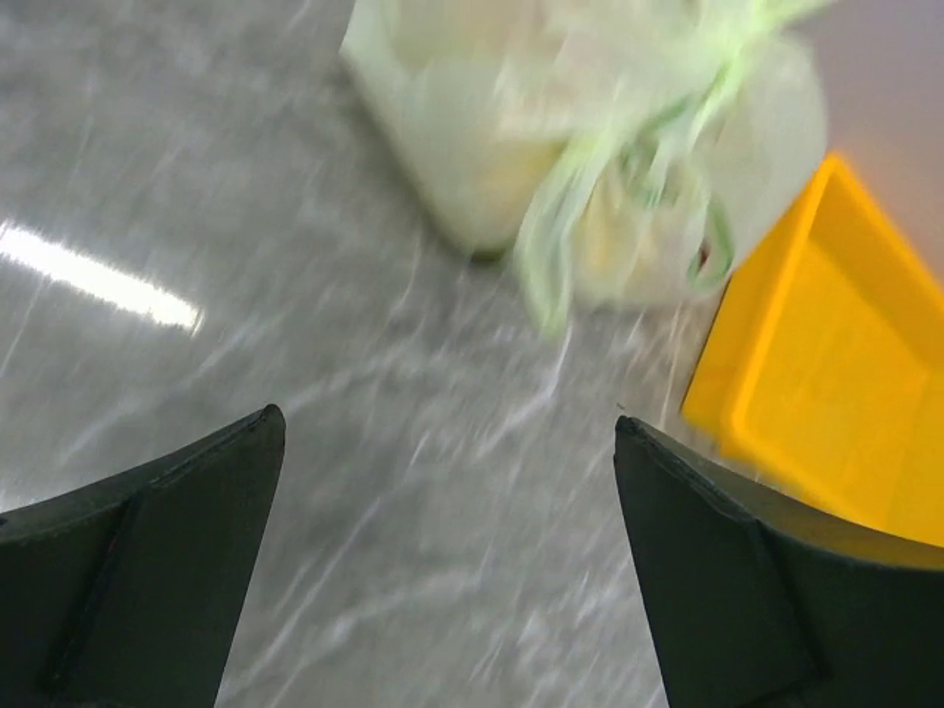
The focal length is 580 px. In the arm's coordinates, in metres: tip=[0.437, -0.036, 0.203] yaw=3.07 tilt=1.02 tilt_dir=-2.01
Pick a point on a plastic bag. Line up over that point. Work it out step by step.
Plastic bag: at (624, 143)
Where the gripper would land: (284, 398)
Error right in the image ≈ 0.133 m
Error up in the image ≈ 0.128 m
Image right, in the arm's axes = (cos(yaw), sin(yaw)) = (cos(3.07), sin(3.07)) = (-0.997, 0.072)
Image up, in the arm's axes = (-sin(yaw), cos(yaw)) = (-0.072, -0.997)
Move = error right * image right + error up * image up = 0.133 * (-0.997, 0.072) + 0.128 * (-0.072, -0.997) = (-0.142, -0.118) m
Target = tip + move = (0.437, -0.036) + (-0.142, -0.118) = (0.295, -0.154) m
Length of the move = sqrt((-0.142)^2 + (-0.118)^2) = 0.185 m
Lined up before the move (within 0.02 m)? 0.185 >= 0.02, so no
